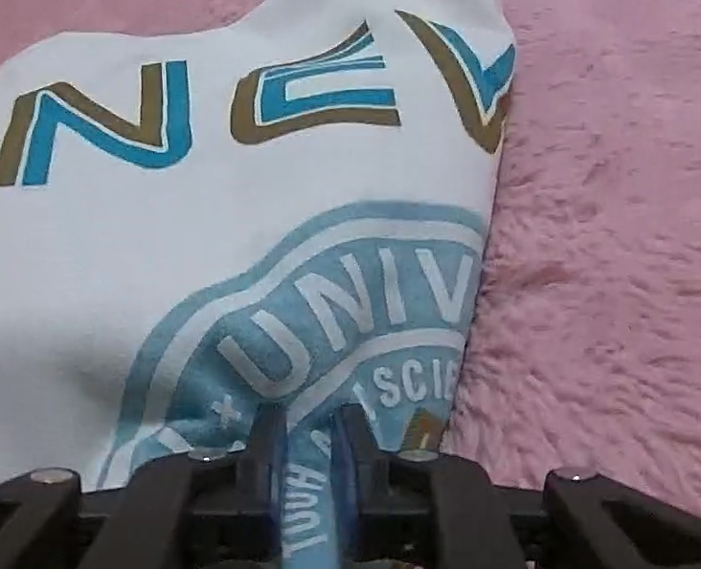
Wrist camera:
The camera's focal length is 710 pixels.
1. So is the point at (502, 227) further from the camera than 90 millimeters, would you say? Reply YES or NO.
YES
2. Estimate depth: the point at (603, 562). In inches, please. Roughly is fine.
3 inches
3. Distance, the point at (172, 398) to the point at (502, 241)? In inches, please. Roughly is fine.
4 inches
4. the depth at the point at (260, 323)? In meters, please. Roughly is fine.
0.14 meters
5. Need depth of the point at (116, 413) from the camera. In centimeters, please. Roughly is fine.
14 centimeters
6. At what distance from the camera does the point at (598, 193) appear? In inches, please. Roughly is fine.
8 inches
